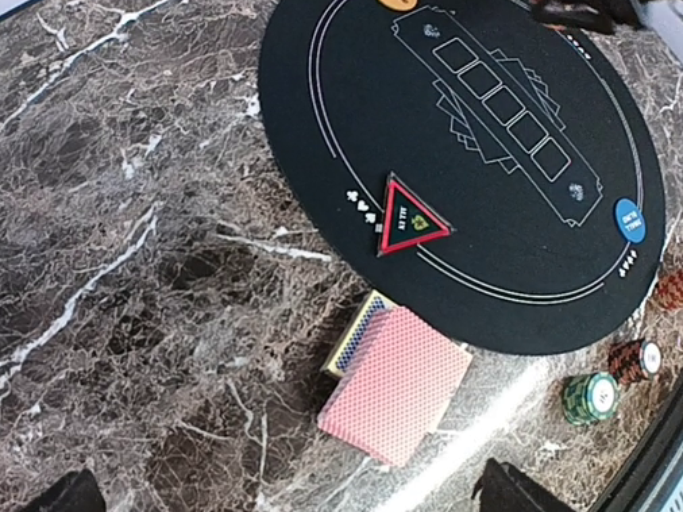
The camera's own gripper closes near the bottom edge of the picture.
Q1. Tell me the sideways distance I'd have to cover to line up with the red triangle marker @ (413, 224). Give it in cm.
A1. To line the gripper up with the red triangle marker @ (413, 224), it needs to move 10.0 centimetres to the right.

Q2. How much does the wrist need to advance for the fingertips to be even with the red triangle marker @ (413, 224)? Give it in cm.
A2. The red triangle marker @ (413, 224) lies ahead of the gripper tips, along the gripper axis, by 26.9 centimetres.

